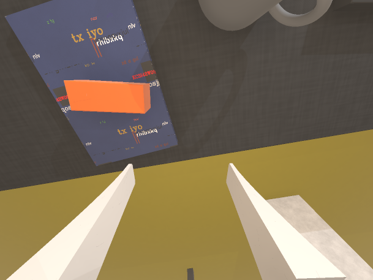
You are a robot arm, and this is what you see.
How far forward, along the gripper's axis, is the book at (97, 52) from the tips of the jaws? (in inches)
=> Along where the gripper points, the separation between its tips and the book at (97, 52) is 4.6 in.
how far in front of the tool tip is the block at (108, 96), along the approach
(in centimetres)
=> Ignoring sideways offset, the block at (108, 96) is ahead of the fingertips along the gripper's axis by 7.9 cm.
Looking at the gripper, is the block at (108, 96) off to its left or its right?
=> Relative to my fingers, the block at (108, 96) is on my left.
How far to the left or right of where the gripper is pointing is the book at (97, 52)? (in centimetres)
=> The off-center distance of the book at (97, 52) from the gripper centerline is 10.2 cm to the left.
